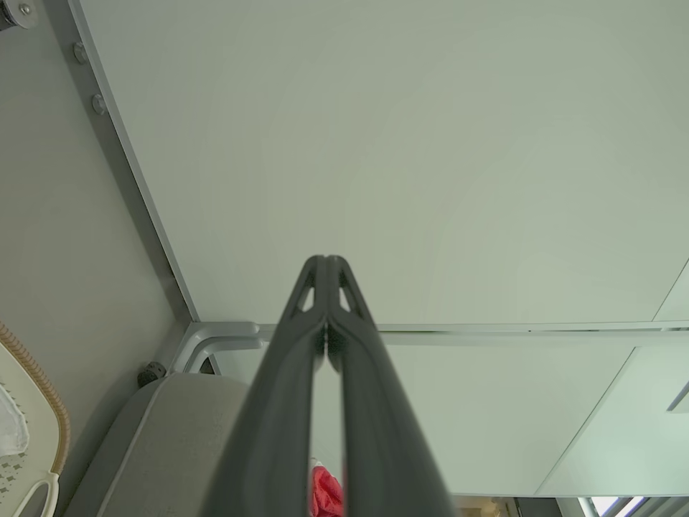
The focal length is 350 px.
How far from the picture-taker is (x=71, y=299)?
620mm

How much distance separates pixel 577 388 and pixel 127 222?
4.519ft

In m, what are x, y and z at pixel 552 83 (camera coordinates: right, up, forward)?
(0.359, 0.302, 0.619)

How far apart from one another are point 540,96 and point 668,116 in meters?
0.245

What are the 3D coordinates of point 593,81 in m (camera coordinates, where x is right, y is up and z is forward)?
(0.427, 0.304, 0.613)

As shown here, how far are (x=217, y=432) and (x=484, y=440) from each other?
1036mm

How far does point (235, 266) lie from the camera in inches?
33.57

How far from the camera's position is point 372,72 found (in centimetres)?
62.0

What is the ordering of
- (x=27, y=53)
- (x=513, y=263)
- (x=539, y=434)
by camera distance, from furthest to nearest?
1. (x=539, y=434)
2. (x=513, y=263)
3. (x=27, y=53)

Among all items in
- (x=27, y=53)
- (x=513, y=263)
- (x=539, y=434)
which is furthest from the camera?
(x=539, y=434)

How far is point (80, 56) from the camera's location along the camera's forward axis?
0.576 meters

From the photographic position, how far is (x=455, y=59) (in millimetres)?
604

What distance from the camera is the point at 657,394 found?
3.491ft

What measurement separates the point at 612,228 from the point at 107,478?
113.5 cm

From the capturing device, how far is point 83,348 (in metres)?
0.639

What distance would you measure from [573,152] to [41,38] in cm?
101.4

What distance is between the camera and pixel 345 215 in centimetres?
77.9

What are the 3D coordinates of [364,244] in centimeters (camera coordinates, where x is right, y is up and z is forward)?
(4.9, 3.3, 82.2)

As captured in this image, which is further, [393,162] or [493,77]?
[393,162]

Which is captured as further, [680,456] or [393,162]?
[680,456]

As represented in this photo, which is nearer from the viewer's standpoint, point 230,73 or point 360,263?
point 230,73

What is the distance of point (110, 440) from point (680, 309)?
136.7 centimetres

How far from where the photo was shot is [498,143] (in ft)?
2.238
